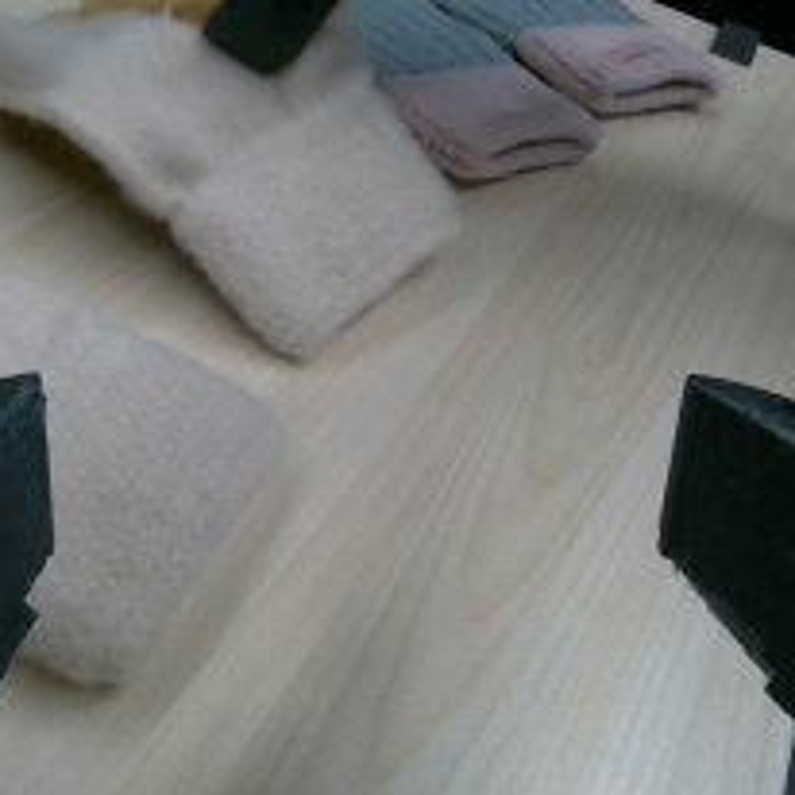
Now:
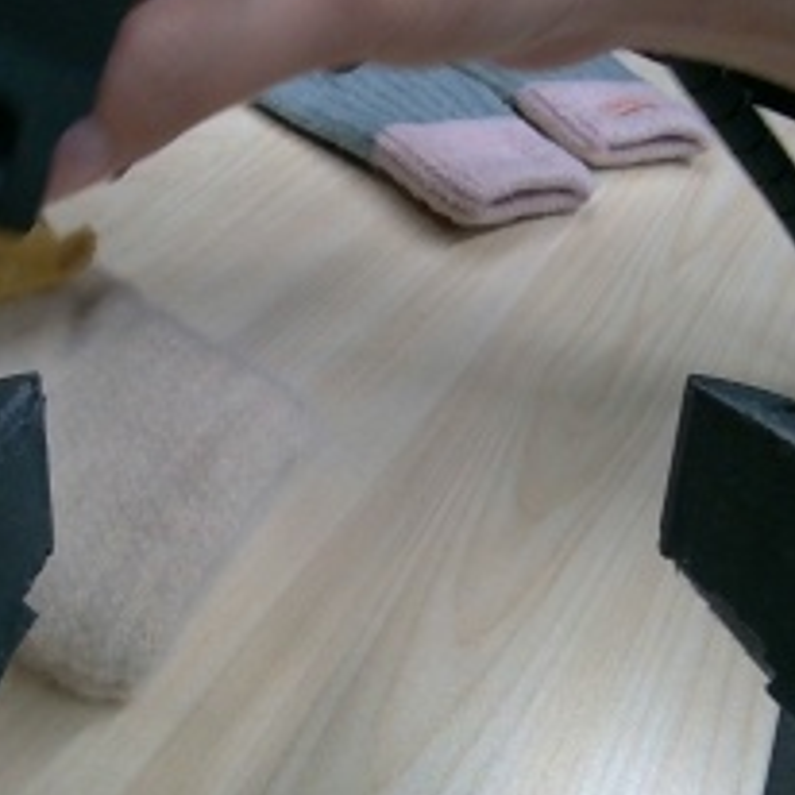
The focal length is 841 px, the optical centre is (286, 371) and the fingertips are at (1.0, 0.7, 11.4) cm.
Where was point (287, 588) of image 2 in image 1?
[288, 566]
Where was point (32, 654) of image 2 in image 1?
[28, 646]
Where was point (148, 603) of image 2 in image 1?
[141, 588]
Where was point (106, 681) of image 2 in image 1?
[100, 669]
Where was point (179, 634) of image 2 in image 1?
[176, 618]
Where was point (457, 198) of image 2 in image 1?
[456, 151]
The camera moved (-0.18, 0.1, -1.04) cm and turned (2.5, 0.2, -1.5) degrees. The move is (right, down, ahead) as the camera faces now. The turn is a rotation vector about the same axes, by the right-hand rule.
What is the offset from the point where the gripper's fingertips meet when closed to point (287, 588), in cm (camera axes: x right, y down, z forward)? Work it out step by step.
Match in image 1: (288, 566)
Lens distortion: small
Without the rotation = (288, 566) rotated by (-2.5, -0.2, 1.5) degrees = (279, 605)
Disparity in y = 605 - 588 = 17 px
Pixels from centre = 605 - 371 = 234 px
Depth = (focal length × move down - pixels from centre × move ahead) / disparity = (841 × 0.1 - 234 × (-1.04)) / 17 = (84.1 - (-243.36)) / 17 = 327.46 / 17 = 19.3 cm
Right of the camera = (x - centre x) × depth / focal length = (287 - 286) × 19.3 / 841 = 0.0 cm
Down from the camera = (y - centre y) × depth / focal length = (588 - 371) × 19.3 / 841 = 5.0 cm
Offset = (right, down, depth) - fingertips = (0.0, 5.0, 19.3) - (1.0, 0.7, 11.4) = (-1.0, 4.3, 7.9) cm
Between the fingers? no
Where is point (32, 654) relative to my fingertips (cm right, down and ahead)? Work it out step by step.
Match in image 1: (28, 646)
Lens distortion: small
Without the rotation = (28, 646) rotated by (-2.5, -0.2, 1.5) degrees = (13, 681)
Disparity in y = 681 - 654 = 27 px
Pixels from centre = 681 - 371 = 310 px
Depth = (focal length × move down - pixels from centre × move ahead) / disparity = (841 × 0.1 - 310 × (-1.04)) / 27 = (84.1 - (-322.4)) / 27 = 406.5 / 27 = 15.1 cm
Right of the camera = (x - centre x) × depth / focal length = (32 - 286) × 15.1 / 841 = -4.6 cm
Down from the camera = (y - centre y) × depth / focal length = (654 - 371) × 15.1 / 841 = 5.1 cm
Offset = (right, down, depth) - fingertips = (-4.6, 5.1, 15.1) - (1.0, 0.7, 11.4) = (-5.6, 4.4, 3.7) cm
Between the fingers? no
